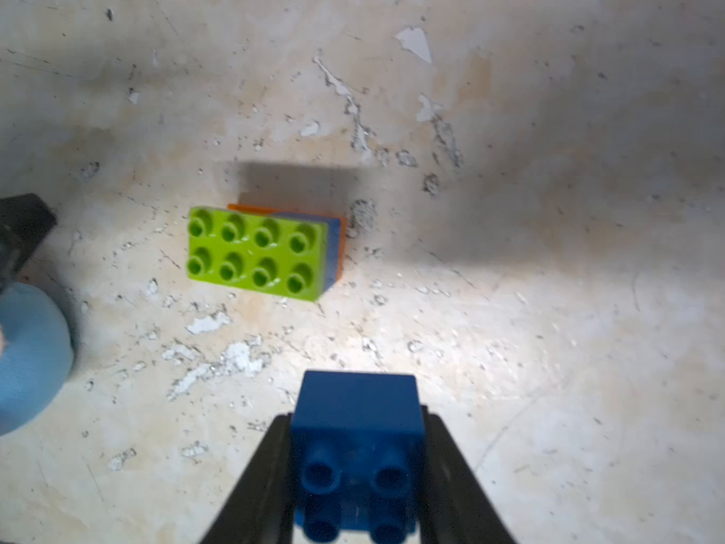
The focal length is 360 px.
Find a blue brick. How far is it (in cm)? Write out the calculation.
Pixel: (356, 419)
Opposite edges: (292, 456), (422, 462)
Span in the image = sqrt((422 - 292)^2 + (462 - 456)^2) = 130 px
Real span: about 2.9 cm
Depth = focal length * real span / span in the image = 360 * 2.9 / 130 = 8.0 cm
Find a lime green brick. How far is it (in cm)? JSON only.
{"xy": [262, 253], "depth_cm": 15.3}
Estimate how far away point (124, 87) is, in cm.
20.6
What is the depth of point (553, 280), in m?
0.162
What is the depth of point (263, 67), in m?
0.184
